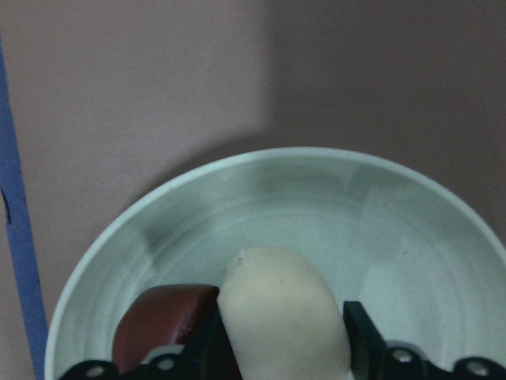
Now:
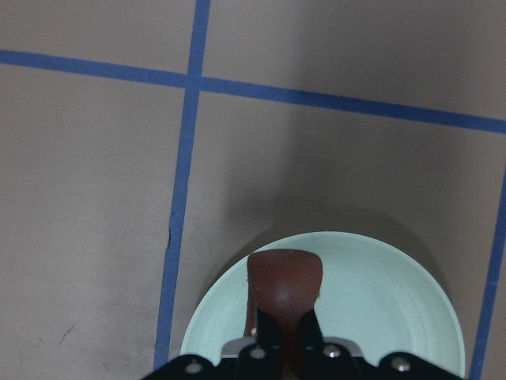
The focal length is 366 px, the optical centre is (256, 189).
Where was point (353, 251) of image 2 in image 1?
[317, 180]
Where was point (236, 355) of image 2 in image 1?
on the gripper
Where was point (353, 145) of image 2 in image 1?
out of view
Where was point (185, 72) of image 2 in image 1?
out of view
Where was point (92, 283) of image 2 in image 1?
out of view
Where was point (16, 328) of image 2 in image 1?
out of view
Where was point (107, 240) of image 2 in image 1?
out of view
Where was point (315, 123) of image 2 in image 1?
out of view
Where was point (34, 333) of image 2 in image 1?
out of view
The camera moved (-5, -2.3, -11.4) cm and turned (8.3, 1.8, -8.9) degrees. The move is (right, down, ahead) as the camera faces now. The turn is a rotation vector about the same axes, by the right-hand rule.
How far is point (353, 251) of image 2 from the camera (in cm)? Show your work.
Same point in image 1: (317, 180)
Lens distortion: small
With the camera's turn undone = (317, 180) rotated by (-8.3, -1.8, 8.9) degrees = (302, 242)
Disparity in x = 302 - 353 = -51 px
Pixels from centre = 302 - 256 = 46 px
Depth = (focal length · move right - pixels from centre · move ahead) / disparity = (366 · (-5) - 46 · (-11.4)) / (-51) = (-1830 - (-524.4)) / (-51) = -1305.6 / (-51) = 25.6 cm
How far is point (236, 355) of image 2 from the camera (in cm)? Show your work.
Same point in image 1: it moves with the camera, so can't triangulate
Depth ≈ 11.5 cm
